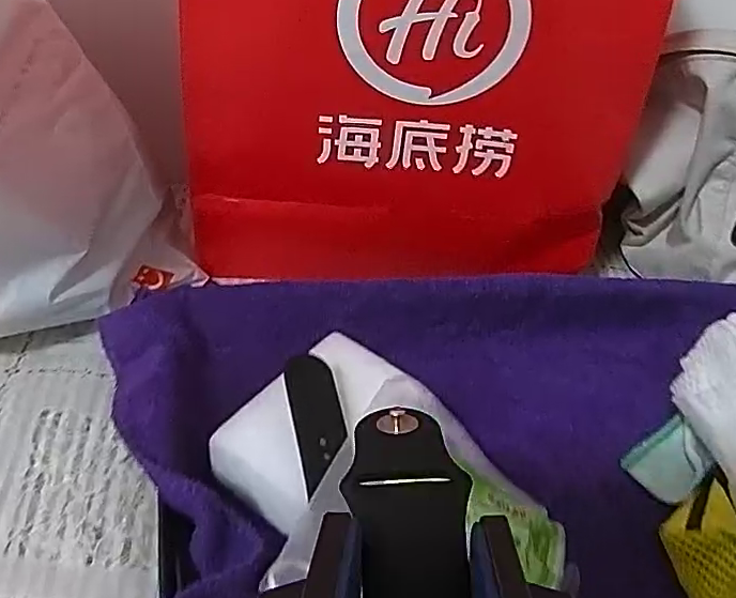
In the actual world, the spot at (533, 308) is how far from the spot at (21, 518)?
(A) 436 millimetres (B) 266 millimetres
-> (B)
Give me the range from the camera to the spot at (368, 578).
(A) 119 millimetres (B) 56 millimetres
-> (A)
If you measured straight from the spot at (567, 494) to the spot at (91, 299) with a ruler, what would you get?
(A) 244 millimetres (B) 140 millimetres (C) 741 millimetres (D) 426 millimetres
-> (A)
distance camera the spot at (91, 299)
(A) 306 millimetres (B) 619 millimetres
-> (A)
